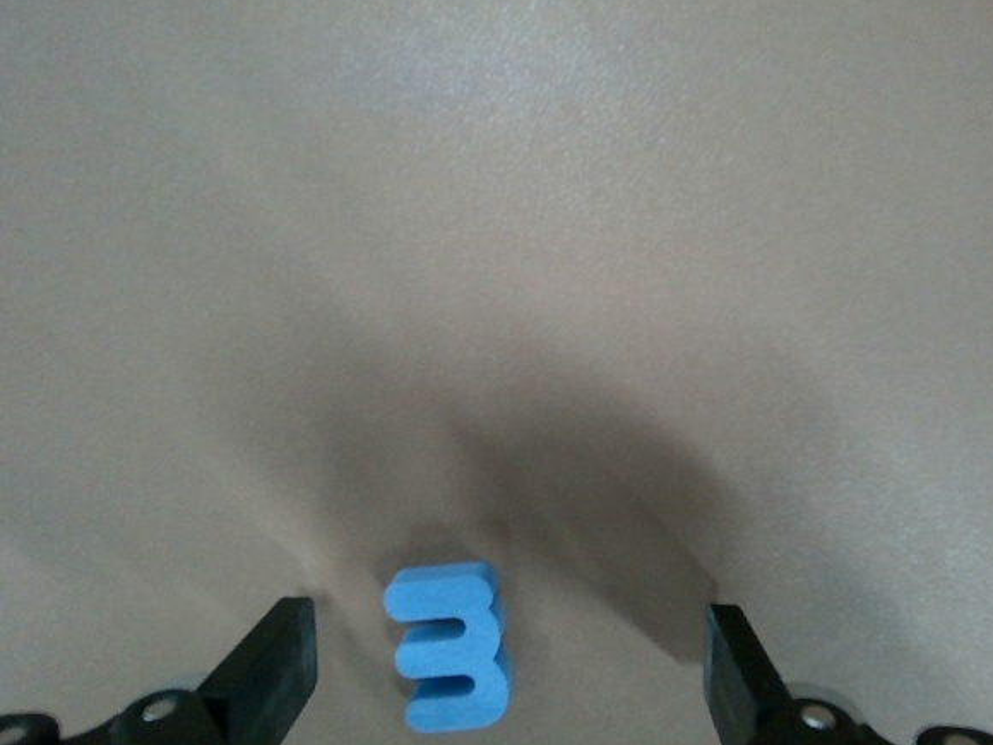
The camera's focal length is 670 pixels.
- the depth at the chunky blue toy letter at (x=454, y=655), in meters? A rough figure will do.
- 0.14 meters
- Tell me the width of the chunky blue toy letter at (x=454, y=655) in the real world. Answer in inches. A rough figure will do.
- 1 inch
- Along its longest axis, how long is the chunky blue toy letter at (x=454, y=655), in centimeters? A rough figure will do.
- 4 centimeters
